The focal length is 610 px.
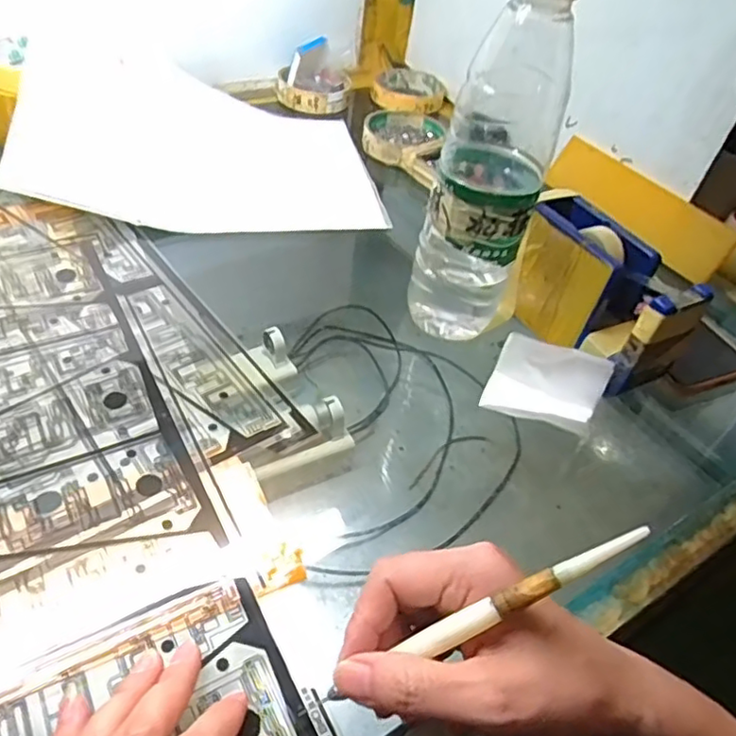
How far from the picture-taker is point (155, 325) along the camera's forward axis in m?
0.41

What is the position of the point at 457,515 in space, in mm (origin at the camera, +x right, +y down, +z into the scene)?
(79, 131, 542)

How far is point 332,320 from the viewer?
657mm

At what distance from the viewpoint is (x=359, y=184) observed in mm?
587

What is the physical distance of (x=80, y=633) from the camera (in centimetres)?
25.8

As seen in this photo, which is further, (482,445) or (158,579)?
(482,445)

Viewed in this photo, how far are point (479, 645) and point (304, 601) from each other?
0.24m

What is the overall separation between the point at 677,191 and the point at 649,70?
4.11 inches

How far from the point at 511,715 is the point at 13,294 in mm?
392

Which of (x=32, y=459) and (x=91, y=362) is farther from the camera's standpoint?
(x=91, y=362)

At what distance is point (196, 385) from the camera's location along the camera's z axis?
0.37 metres

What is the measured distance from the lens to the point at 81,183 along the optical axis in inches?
18.73

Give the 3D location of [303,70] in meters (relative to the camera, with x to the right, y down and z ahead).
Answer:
(-0.072, -0.328, 0.687)

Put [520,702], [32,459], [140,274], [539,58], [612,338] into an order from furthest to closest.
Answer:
[140,274], [612,338], [539,58], [32,459], [520,702]

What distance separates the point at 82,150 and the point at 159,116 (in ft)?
0.30

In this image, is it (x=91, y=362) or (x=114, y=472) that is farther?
(x=91, y=362)

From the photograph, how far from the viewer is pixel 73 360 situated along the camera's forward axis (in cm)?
37.5

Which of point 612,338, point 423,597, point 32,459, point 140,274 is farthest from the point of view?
point 140,274

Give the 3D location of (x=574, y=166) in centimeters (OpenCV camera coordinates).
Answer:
(20.5, -19.9, 62.6)

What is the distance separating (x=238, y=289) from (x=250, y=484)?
0.38 m

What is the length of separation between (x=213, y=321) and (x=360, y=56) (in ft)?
1.81

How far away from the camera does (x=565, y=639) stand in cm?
23.2

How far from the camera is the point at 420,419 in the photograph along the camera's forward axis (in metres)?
0.61
